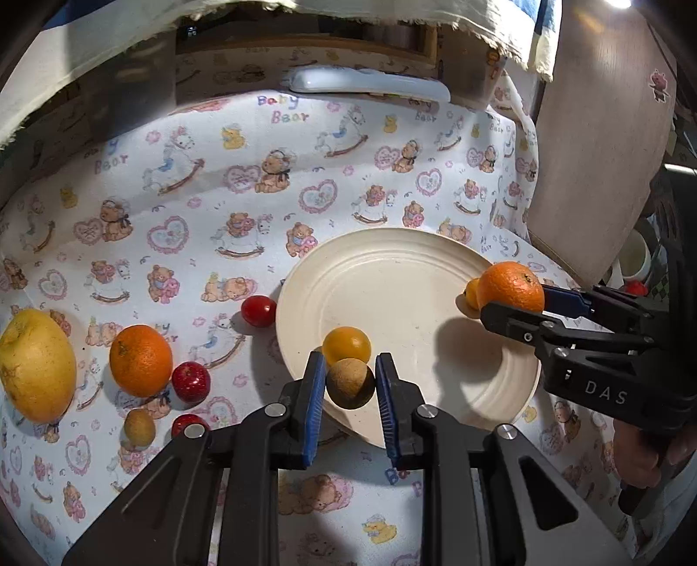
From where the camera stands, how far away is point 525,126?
0.259 meters

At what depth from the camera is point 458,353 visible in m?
0.180

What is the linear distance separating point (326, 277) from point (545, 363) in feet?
0.536

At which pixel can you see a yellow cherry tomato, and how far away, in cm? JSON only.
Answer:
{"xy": [347, 345], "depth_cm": 15.4}

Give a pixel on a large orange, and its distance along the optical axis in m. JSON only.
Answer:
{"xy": [510, 288], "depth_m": 0.142}

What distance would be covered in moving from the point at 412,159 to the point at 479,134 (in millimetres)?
109

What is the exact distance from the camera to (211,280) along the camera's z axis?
21.0 cm

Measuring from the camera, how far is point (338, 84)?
0.505 ft

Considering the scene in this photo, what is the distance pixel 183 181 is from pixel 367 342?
6.61 inches

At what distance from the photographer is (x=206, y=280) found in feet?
0.683

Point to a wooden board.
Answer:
(601, 153)

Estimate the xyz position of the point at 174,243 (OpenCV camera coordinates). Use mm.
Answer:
(-140, -38, 181)

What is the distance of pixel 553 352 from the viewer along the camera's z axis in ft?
0.279

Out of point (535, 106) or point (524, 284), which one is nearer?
point (524, 284)

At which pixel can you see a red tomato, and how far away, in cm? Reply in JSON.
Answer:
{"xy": [258, 310], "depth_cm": 18.1}

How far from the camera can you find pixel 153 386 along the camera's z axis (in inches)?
5.09

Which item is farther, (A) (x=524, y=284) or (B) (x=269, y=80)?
(B) (x=269, y=80)

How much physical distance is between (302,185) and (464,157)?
19.8 centimetres

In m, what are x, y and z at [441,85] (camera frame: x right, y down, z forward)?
(0.085, -0.185, 0.177)

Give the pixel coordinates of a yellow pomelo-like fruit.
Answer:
(37,364)

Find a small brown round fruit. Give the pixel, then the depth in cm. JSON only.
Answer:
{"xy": [351, 383], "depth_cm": 11.0}

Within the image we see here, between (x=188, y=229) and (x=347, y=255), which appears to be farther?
(x=347, y=255)

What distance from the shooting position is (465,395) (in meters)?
0.158
